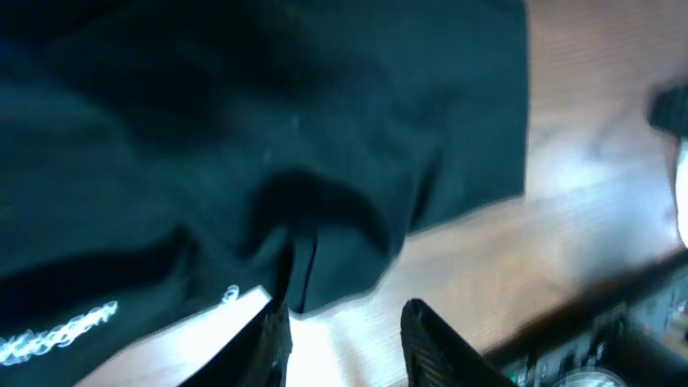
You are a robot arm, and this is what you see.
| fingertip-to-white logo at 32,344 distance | 0.14 meters. |
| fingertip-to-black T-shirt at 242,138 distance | 0.10 meters. |
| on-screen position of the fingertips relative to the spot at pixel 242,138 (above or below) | Below. |
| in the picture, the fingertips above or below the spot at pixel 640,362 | Above. |
